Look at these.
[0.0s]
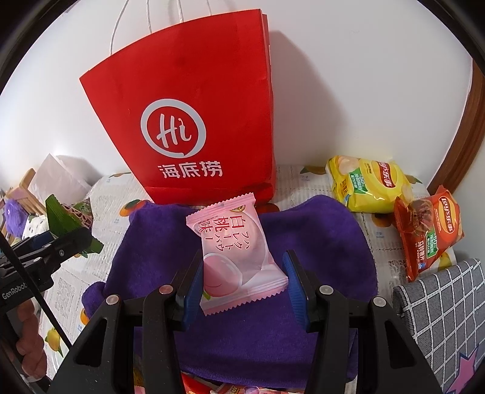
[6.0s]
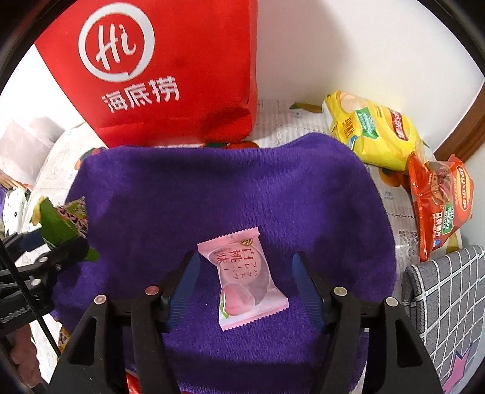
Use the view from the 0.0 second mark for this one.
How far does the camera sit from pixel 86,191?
approx. 40.8 centimetres
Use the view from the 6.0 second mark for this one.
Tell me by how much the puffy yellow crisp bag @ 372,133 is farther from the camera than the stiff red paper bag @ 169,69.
approx. 5.1 centimetres
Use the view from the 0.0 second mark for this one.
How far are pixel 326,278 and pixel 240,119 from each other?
approx. 20.8 centimetres
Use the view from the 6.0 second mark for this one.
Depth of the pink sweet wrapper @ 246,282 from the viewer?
approx. 13.1 centimetres
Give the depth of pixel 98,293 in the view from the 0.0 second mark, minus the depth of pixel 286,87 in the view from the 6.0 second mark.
-6.3 centimetres
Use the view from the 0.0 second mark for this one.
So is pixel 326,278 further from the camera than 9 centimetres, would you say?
yes
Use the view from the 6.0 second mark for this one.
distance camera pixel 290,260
approx. 15.3 centimetres
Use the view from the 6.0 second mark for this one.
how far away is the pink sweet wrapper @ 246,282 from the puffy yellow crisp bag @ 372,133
approx. 20.5 centimetres
